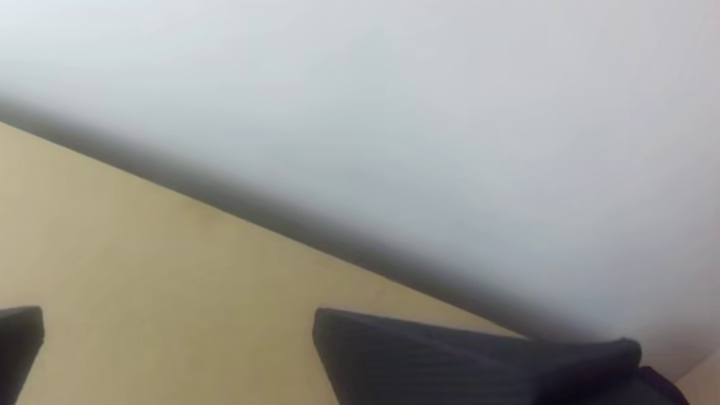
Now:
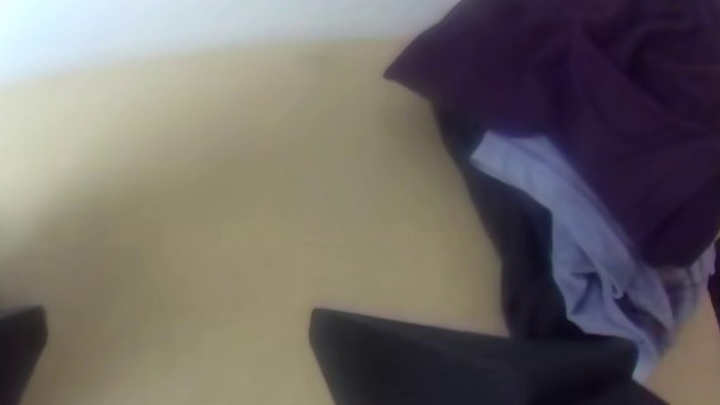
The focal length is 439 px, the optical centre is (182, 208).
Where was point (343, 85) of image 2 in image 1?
hidden
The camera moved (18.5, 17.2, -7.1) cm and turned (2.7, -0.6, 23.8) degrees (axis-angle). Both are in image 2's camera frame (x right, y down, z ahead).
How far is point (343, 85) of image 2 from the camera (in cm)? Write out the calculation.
In image 1: hidden, so can't triangulate
Estimated depth ≈ 36.2 cm
